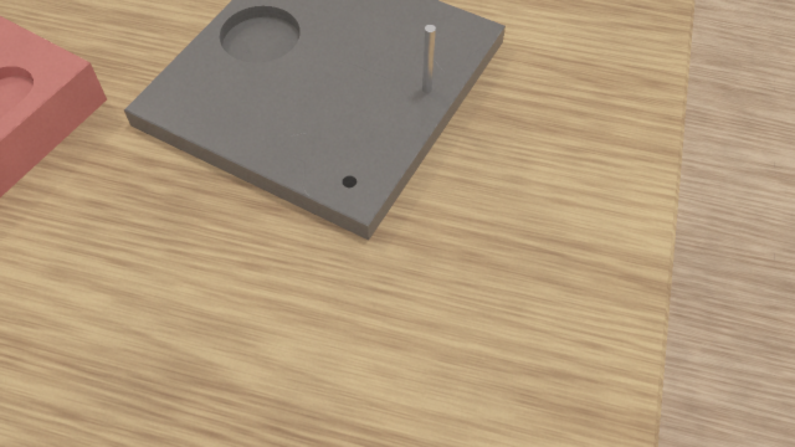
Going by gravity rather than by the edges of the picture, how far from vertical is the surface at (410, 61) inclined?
90 degrees
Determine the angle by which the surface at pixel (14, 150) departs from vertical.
0 degrees
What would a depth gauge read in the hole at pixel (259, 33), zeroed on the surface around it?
0.6 cm
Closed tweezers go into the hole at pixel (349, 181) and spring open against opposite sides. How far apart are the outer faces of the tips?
0.6 cm
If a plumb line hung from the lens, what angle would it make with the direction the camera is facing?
33 degrees
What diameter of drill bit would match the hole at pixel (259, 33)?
3.5 cm
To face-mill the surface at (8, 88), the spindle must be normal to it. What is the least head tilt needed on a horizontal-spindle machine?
90 degrees
